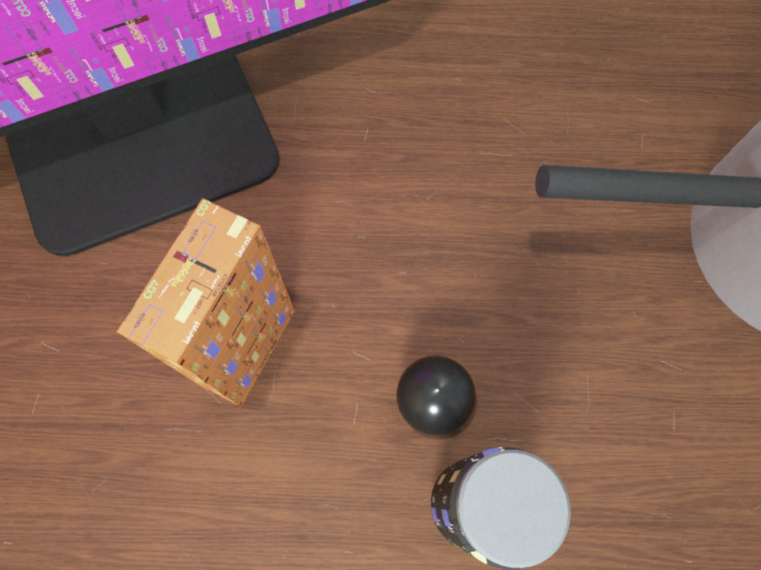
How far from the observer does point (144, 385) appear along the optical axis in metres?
0.521

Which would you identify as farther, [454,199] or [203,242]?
[454,199]

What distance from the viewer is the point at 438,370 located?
470 mm

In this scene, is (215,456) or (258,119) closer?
(215,456)

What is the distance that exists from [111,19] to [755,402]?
57.3 centimetres

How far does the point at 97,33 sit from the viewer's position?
1.497ft

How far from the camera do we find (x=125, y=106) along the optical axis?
0.549 metres

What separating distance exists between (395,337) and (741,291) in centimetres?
28.3

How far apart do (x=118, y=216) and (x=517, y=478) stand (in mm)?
397

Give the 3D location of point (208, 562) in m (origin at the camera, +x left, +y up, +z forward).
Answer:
(0.128, -0.207, 0.480)

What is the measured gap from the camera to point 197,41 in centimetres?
50.3

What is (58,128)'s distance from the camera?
58.1cm

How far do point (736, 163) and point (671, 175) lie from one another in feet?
0.334

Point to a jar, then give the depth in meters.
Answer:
(502, 507), 0.353 meters

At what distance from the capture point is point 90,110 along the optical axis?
0.536m

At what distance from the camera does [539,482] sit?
35.8 centimetres

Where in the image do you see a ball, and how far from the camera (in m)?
[436, 395], 0.462 m

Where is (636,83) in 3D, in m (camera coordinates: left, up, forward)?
(-0.246, 0.194, 0.618)

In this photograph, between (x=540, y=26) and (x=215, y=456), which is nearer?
(x=215, y=456)
